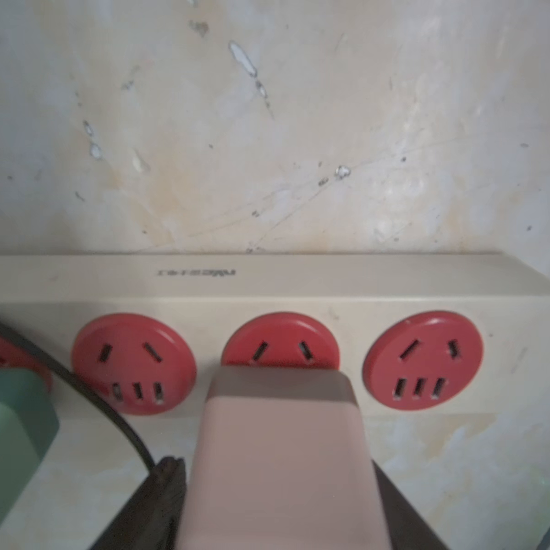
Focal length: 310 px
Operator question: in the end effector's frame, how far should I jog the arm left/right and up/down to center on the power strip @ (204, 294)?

left: 1.4 cm / up: 4.9 cm

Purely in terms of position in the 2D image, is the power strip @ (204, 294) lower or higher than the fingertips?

higher

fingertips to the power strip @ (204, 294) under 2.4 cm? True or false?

false

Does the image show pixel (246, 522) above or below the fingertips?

below

